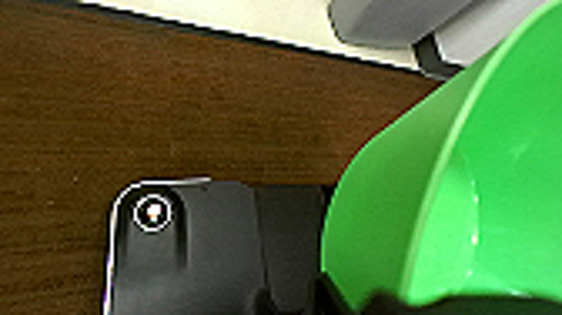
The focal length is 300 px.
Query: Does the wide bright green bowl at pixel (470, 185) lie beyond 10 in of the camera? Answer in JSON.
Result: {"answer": false}
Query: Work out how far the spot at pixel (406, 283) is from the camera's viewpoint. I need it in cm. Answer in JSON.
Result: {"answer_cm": 9.5}
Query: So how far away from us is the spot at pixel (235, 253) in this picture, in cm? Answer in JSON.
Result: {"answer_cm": 51.5}
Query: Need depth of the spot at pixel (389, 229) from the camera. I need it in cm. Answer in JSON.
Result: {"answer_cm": 10.7}
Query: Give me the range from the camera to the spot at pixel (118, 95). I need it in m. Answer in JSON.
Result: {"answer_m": 0.784}
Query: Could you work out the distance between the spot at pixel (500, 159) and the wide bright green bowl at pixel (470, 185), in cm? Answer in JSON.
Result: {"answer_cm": 2.1}
